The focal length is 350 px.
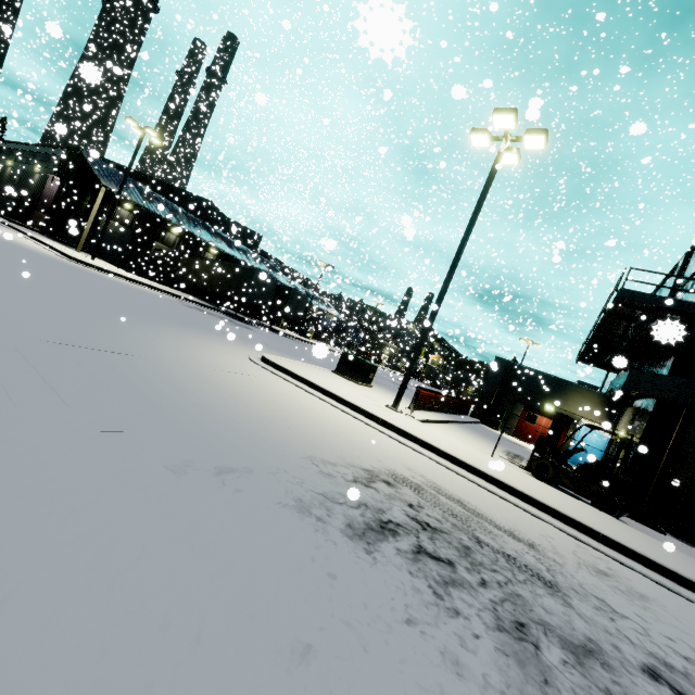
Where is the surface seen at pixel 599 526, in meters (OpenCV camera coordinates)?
(5.20, 3.68, 7.15)

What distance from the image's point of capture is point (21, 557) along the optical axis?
1860 mm

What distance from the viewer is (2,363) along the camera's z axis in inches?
156

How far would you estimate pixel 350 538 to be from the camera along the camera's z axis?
3346mm

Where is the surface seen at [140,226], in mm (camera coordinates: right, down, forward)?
(-20538, -12021, 34500)

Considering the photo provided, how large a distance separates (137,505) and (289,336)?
34.5m

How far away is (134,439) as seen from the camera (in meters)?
3.51

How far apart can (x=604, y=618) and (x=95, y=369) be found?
23.2 feet

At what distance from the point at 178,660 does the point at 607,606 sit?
4.97 metres

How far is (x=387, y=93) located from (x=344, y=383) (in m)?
9.35

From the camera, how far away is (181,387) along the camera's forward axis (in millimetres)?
5805

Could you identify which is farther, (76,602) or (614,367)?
(614,367)

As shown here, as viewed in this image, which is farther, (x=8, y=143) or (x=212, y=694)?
(x=8, y=143)

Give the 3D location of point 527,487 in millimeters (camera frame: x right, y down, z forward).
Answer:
(4178, 3244, 8078)

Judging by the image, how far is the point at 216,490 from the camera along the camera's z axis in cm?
322

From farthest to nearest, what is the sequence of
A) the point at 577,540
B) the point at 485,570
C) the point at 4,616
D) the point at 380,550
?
the point at 577,540
the point at 485,570
the point at 380,550
the point at 4,616

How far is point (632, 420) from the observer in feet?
61.4

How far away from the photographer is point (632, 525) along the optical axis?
9742mm

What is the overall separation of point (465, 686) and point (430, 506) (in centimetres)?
290

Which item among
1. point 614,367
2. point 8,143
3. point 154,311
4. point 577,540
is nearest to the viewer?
point 577,540

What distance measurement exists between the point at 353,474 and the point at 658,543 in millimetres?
7937

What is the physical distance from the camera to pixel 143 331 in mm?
8953

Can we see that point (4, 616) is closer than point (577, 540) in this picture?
Yes
